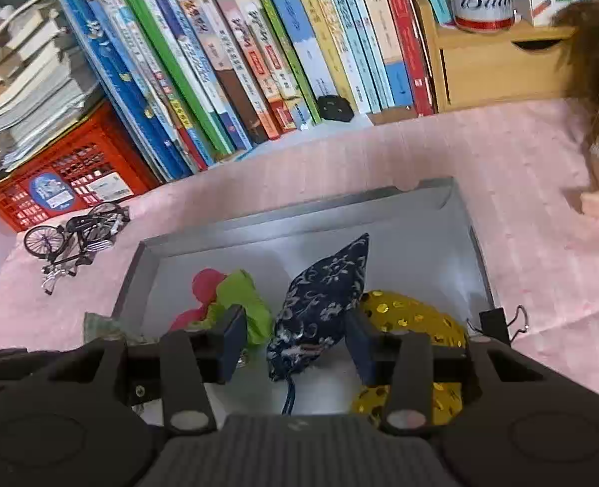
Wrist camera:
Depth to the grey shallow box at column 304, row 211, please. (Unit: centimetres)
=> Looks like 31.2 cm.
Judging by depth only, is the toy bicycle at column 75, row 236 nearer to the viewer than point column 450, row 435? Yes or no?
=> No
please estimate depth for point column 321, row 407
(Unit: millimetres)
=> I'd estimate 224 mm.
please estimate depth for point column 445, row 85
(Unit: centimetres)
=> About 35.1 cm from the camera.
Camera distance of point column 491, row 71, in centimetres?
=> 32.2 cm from the camera.
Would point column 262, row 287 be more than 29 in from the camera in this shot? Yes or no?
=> No
